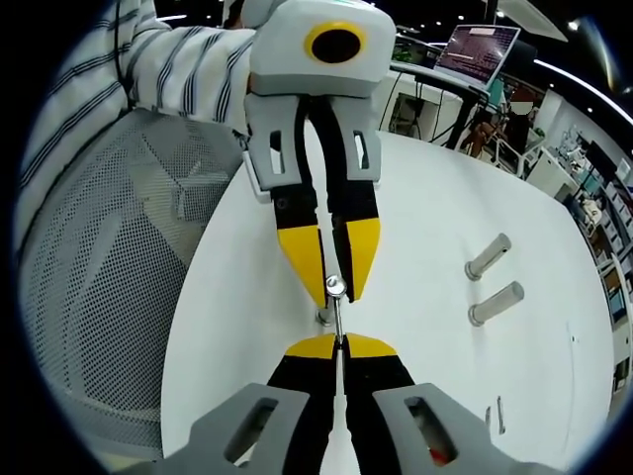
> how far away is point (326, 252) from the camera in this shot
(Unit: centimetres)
20.8
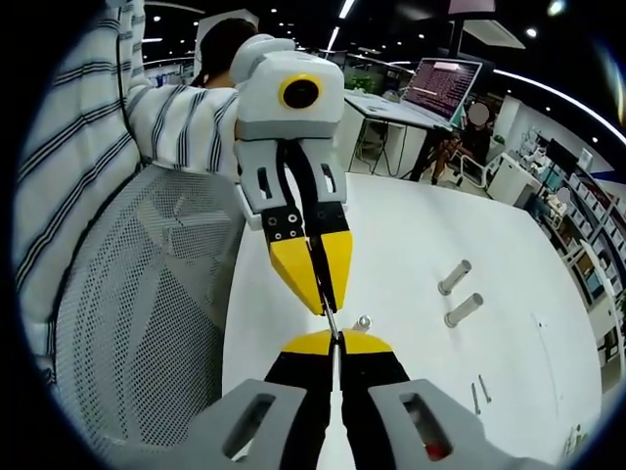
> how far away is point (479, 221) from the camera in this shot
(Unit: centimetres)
46.2
